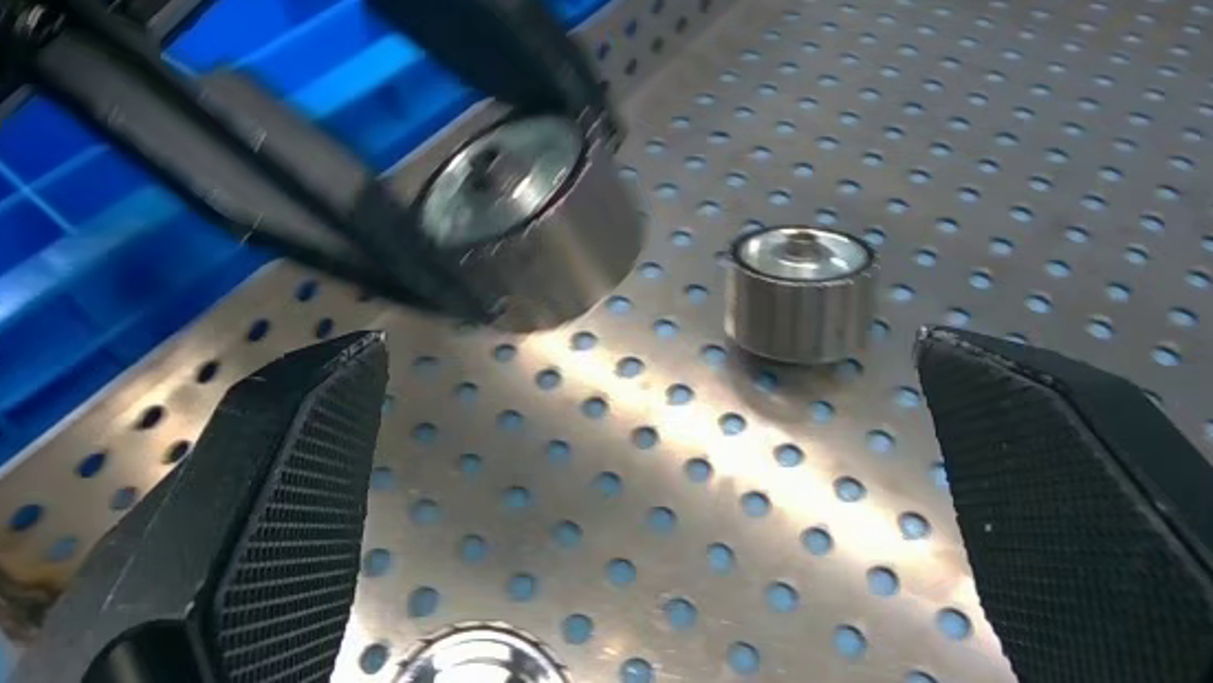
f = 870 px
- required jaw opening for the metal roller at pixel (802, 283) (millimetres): 36
